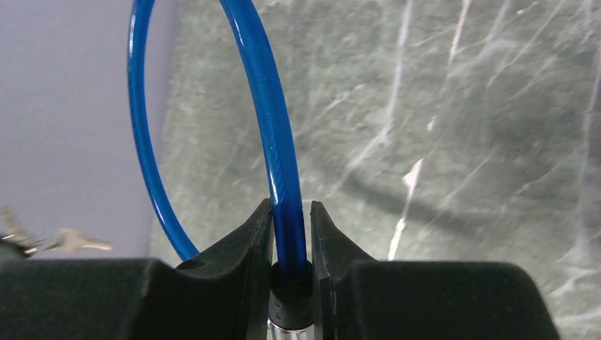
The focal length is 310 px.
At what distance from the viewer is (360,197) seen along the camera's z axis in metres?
0.244

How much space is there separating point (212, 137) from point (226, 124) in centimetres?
4.2

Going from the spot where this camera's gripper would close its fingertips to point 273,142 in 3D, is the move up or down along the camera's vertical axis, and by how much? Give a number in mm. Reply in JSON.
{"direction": "up", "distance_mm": 27}

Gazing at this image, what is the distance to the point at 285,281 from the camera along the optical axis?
0.372 feet

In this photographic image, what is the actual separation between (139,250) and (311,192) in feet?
1.719

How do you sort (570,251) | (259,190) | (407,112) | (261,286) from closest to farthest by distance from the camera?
(261,286)
(570,251)
(407,112)
(259,190)

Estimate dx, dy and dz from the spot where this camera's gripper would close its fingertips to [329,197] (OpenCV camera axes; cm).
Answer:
(2.6, 0.6, 11.9)

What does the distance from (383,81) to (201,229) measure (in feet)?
1.127

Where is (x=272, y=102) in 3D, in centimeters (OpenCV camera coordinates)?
(-1.1, -2.1, 9.9)

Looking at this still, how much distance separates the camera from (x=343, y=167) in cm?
25.8

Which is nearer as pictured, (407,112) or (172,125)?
(407,112)

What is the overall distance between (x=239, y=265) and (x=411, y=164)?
0.171m

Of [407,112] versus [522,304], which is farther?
[407,112]

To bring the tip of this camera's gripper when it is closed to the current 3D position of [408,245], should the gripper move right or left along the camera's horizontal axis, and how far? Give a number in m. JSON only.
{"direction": "right", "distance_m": 0.077}

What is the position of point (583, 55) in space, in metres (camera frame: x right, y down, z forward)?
(0.135, -0.055, 0.148)

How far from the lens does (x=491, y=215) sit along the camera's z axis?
0.177 metres

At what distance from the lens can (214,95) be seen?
1.406 ft

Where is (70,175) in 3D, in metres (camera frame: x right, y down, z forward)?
(-0.405, 0.012, 0.524)

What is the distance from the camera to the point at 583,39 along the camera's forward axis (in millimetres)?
149

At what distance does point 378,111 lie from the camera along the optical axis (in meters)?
0.233

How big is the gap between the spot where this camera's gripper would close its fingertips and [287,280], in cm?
4.2

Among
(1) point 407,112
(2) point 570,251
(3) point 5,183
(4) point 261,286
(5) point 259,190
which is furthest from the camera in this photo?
(3) point 5,183

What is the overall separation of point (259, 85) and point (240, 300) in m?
0.063

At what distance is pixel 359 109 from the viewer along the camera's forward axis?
0.246 m

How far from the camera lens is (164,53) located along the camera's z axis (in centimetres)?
56.2

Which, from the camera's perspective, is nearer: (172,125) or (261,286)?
(261,286)

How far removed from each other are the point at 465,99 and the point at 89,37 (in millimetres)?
560
